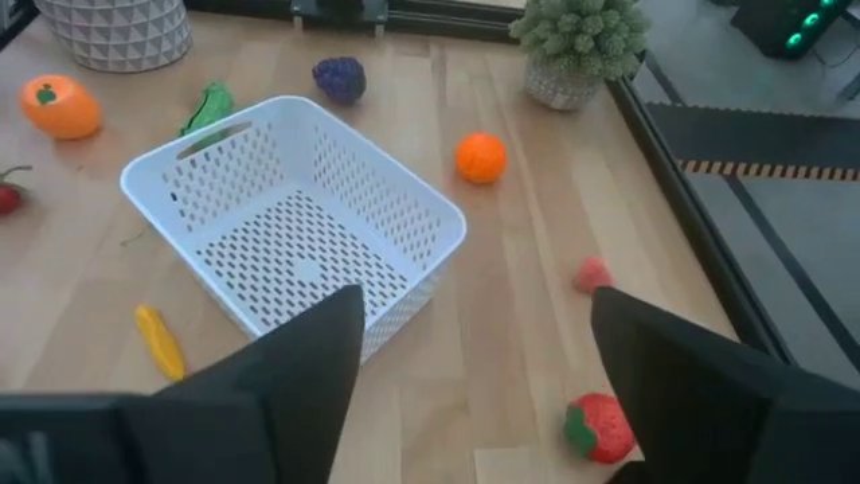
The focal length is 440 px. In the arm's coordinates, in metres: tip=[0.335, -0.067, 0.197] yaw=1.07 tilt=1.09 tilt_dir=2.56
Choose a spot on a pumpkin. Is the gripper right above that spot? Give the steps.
Pumpkin: pixel (61, 108)
Where the gripper would land: below the picture
Offset right in the picture ≈ -0.313 m
Offset up in the picture ≈ 0.273 m
Picture right, in the arm's axes = (cos(yaw), sin(yaw)) = (cos(1.07), sin(1.07)) = (0.480, 0.877)
Picture up, in the arm's axes = (-sin(yaw), cos(yaw)) = (-0.877, 0.480)
Move = offset right × picture right + offset up × picture up = -0.313 × (0.480, 0.877) + 0.273 × (-0.877, 0.480) = (-0.390, -0.143) m
Target = tip + move = (0.335, -0.067) + (-0.390, -0.143) = (-0.055, -0.210) m
Distance to move = √((-0.390)² + (-0.143)²) = 0.415 m
Lined up (within 0.02 m)? 0.415 ≥ 0.02, so no
